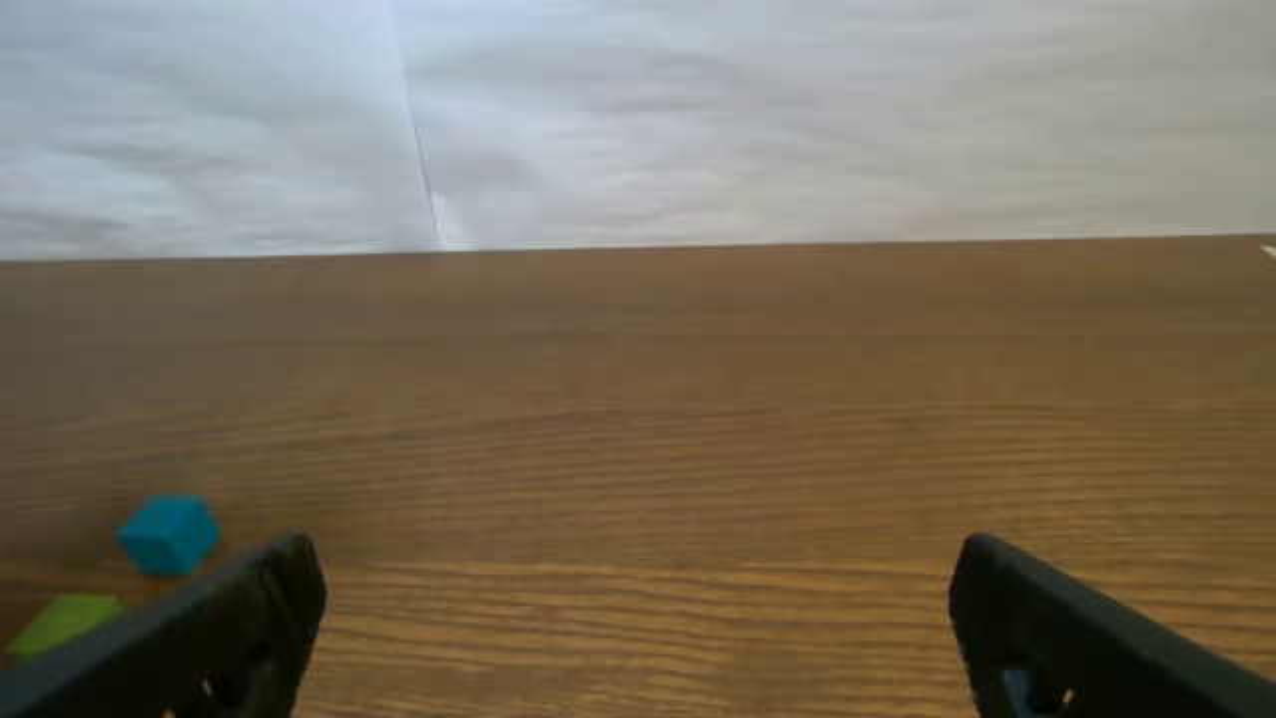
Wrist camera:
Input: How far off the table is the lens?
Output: The camera is at 25.1 cm.
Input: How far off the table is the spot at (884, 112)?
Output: It's 12.1 cm up.
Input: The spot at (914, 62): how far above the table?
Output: Its height is 16.0 cm.
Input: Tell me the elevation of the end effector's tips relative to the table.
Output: The drop is 17.1 cm.
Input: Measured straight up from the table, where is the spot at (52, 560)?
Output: Its height is 0.0 cm.
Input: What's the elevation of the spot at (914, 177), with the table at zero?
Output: Its height is 6.4 cm.
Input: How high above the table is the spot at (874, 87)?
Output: Its height is 14.1 cm.
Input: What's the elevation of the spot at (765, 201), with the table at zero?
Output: It's 4.3 cm up.
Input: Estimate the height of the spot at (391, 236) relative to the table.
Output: Its height is 1.6 cm.
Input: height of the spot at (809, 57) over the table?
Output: Its height is 16.6 cm.
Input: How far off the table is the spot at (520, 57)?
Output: It's 17.3 cm up.
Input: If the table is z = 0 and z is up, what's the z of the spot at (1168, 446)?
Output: It's 0.0 cm up.
